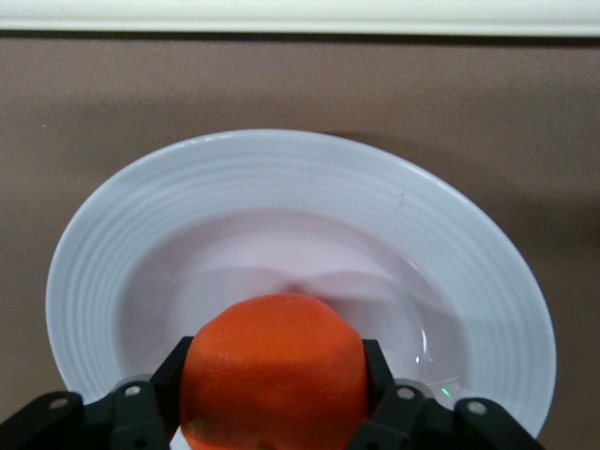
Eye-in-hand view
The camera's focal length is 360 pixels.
As the crow flies, the orange at (274, 370) to the plate at (309, 207) is 2.3 inches.
As the crow flies, the spot at pixel (294, 294) to the spot at pixel (16, 221) is 5.9 inches.
As the crow flies, the spot at pixel (222, 380) to the spot at pixel (52, 433) is 1.8 inches.
As the crow flies, the spot at pixel (420, 115) to the spot at pixel (414, 285) is 2.6 inches.
The photo places the plate at (309, 207) at a depth of 5.4 inches.
The estimated depth of the orange at (274, 370) from the camera is 4.5 inches.
The distance from the camera to the spot at pixel (52, 433) comes out to 3.7 inches.
